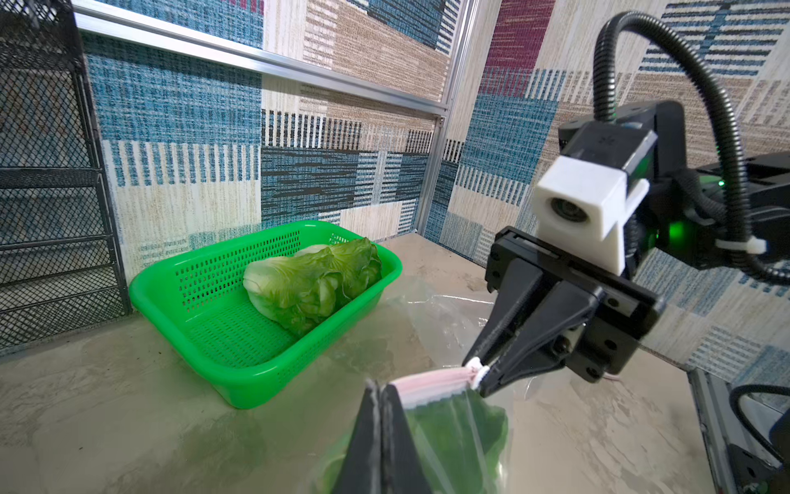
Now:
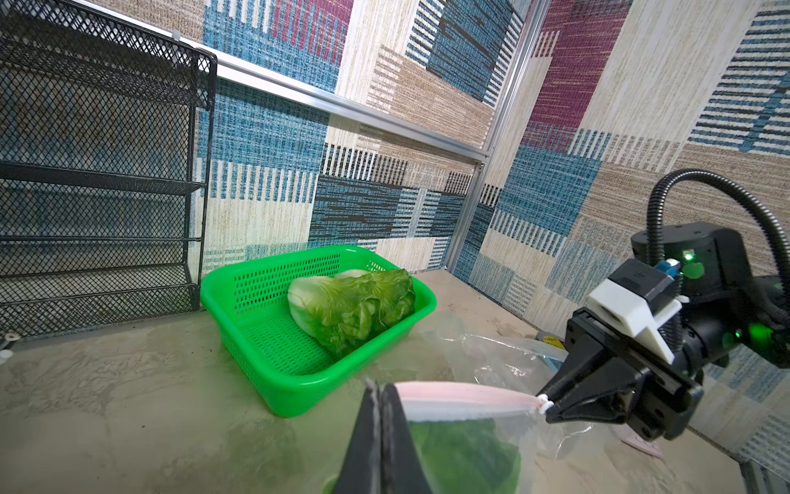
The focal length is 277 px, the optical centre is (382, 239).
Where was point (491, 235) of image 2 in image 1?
[457, 192]
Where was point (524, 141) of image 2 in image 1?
[482, 89]
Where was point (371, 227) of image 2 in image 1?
[330, 198]
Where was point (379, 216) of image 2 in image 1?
[338, 186]
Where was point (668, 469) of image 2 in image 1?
[626, 389]
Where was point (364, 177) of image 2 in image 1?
[315, 144]
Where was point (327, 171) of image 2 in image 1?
[270, 142]
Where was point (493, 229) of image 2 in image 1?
[458, 185]
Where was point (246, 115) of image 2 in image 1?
[156, 83]
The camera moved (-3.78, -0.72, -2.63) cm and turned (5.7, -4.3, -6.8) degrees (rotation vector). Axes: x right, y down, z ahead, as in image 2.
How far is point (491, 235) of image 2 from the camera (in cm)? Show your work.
Match in image 1: (457, 192)
Lens distortion: small
Without the rotation = (457, 192) rotated by (-5.7, 4.3, 6.8) degrees = (482, 230)
Disparity in x = 482 - 491 = -9 px, too small to triangulate
Depth by eye ≈ 88.4 cm
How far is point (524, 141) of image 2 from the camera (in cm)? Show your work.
Match in image 1: (482, 89)
Lens distortion: small, but non-square pixels can throw off triangulation
Depth by eye ≈ 79.6 cm
